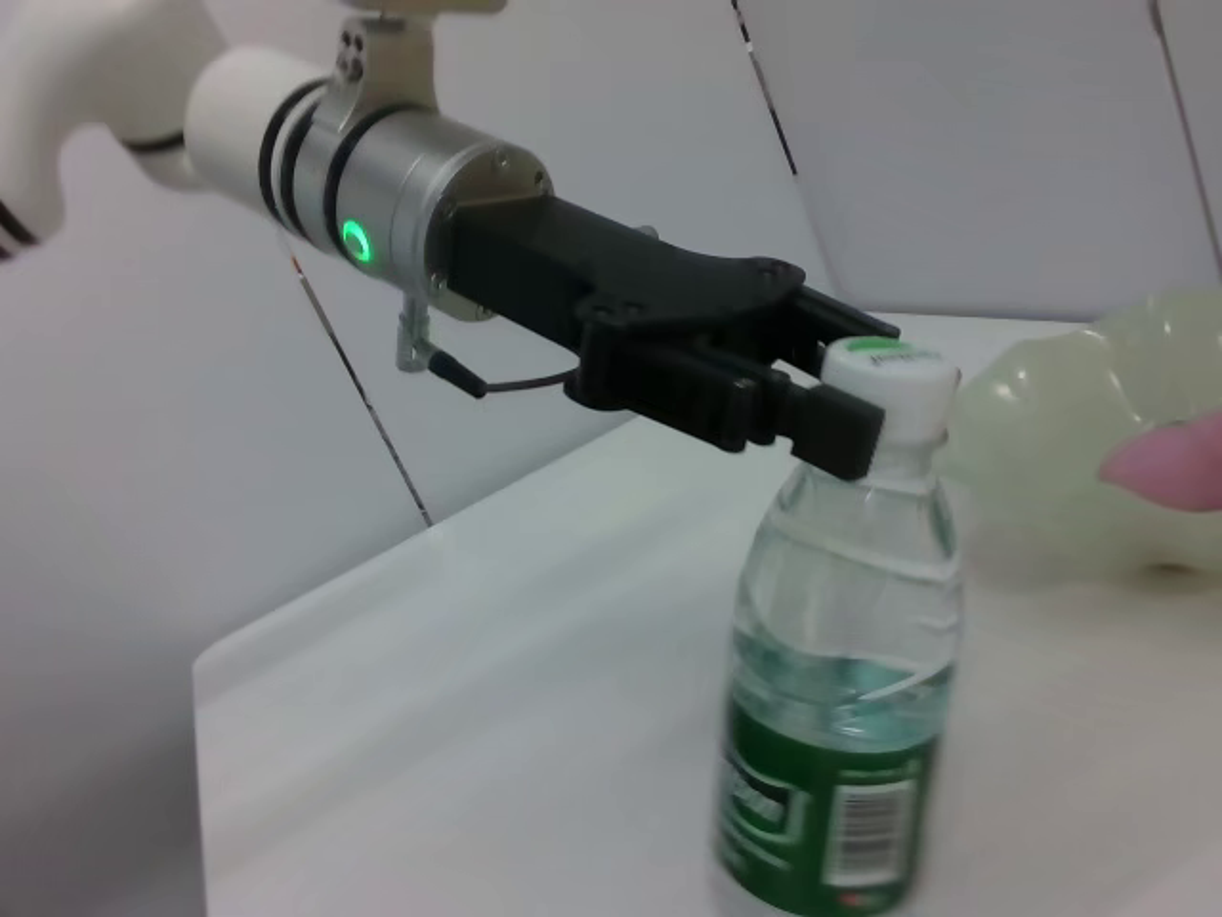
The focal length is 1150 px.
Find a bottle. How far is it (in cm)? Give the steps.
Position in the image: (850, 597)
Edges: (736, 621), (957, 641)
Size in the image = √((957 − 736)² + (641 − 621)²) = 222 px
True size ≈ 6.2 cm
Distance = focal length × true size / size in the image = 1150 × 6.2 / 222 = 32.1 cm
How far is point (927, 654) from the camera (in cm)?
31.9
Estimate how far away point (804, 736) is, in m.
0.33
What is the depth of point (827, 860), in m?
0.34
